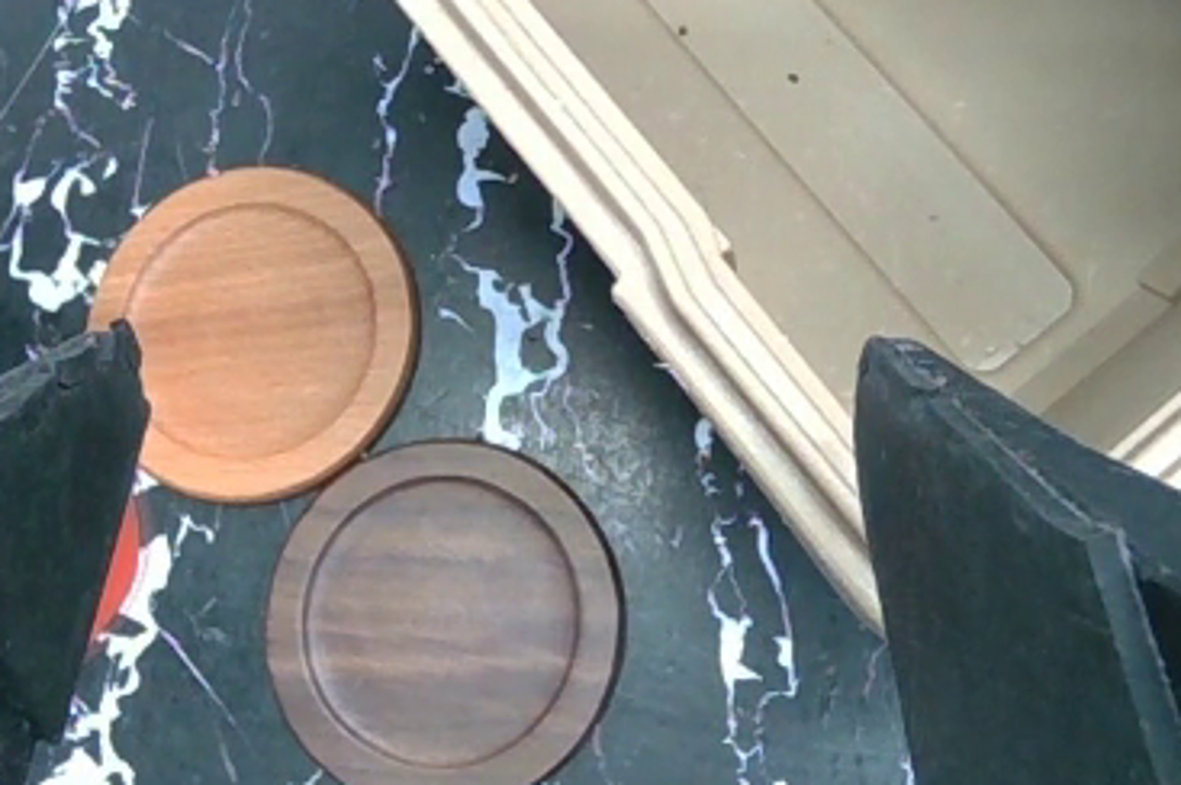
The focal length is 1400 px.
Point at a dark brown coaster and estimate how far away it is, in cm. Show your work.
Position in the image: (445, 628)
Edges: (265, 625), (622, 625)
Size in pixels = 622 - 265 = 357 px
Physical size ~ 8.9 cm
Distance from the camera = focal length * physical size / size in pixels = 1400 * 8.9 / 357 = 34.9 cm
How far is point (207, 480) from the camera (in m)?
0.358
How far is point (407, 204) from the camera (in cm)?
38.3
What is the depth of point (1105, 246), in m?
0.358
